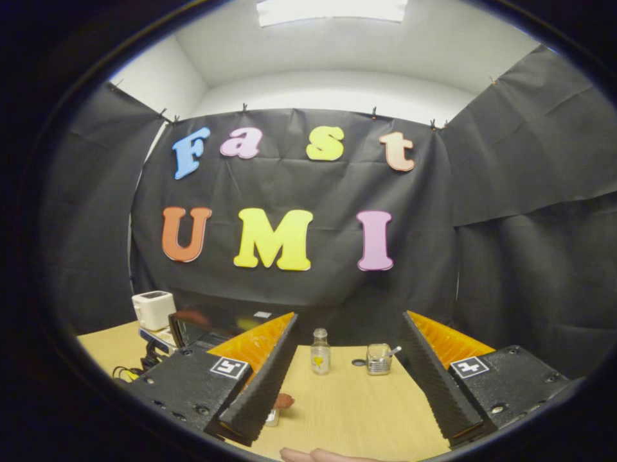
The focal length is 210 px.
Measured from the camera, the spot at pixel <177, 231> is 907 millimeters away.
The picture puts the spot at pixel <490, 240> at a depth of 573 millimeters.
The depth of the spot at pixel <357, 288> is 851 millimeters.
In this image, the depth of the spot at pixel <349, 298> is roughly 848 millimeters.
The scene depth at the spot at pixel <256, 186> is 988 millimeters.
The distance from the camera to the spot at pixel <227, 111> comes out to 1080 millimeters.
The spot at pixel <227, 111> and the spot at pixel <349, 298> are 1458 millimeters apart.
